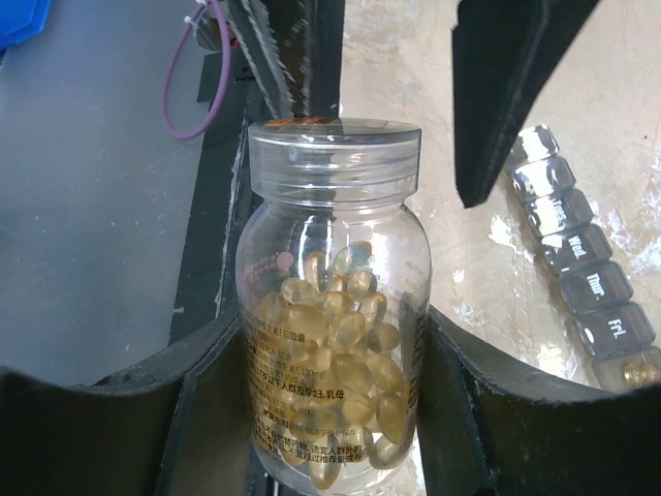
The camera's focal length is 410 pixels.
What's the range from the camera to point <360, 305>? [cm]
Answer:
Around 9 cm
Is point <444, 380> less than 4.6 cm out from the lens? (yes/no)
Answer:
No
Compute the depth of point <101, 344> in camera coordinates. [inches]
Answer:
Around 16 in
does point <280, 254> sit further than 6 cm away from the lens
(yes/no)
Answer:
Yes
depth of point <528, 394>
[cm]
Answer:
Around 6 cm
